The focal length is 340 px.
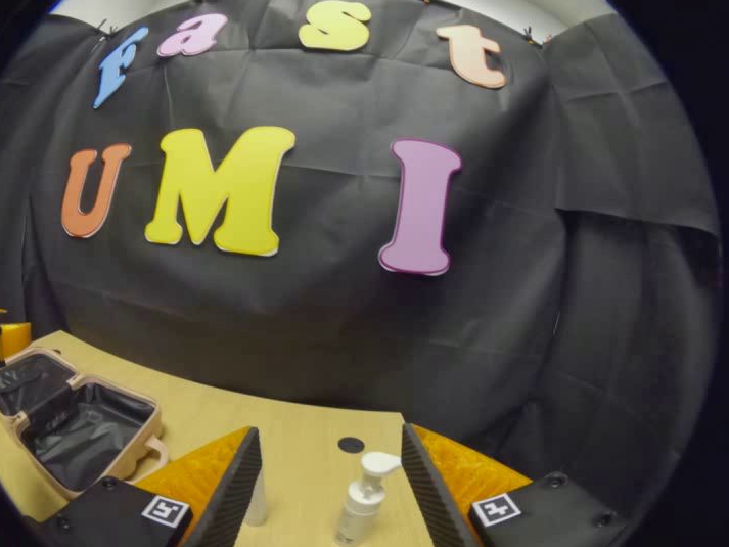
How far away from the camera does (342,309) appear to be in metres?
0.68

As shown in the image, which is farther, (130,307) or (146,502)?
(130,307)

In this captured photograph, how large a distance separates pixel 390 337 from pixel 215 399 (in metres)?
0.44

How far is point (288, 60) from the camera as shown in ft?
2.12

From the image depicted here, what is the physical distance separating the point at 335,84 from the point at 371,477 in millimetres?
864

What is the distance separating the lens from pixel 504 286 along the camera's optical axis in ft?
2.52

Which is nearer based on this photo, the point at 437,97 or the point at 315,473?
the point at 315,473

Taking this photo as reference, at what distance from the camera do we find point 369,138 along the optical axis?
65.9 centimetres

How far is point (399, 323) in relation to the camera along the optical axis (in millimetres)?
710

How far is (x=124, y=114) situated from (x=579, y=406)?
1.60 metres

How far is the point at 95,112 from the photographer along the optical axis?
604mm

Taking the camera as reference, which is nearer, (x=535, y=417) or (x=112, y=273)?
(x=112, y=273)

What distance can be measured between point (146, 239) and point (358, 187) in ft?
1.71

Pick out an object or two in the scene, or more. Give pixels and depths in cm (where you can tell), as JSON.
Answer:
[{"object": "white pump bottle", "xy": [360, 500], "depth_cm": 27.1}, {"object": "white tube", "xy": [257, 501]}, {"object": "suitcase", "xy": [81, 419], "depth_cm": 36.1}]

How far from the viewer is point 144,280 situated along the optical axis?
2.127 feet

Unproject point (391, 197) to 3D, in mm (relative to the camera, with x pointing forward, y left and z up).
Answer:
(654, -57, 179)

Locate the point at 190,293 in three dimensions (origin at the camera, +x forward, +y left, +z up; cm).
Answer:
(65.1, 39.3, -5.0)

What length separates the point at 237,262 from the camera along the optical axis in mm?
656
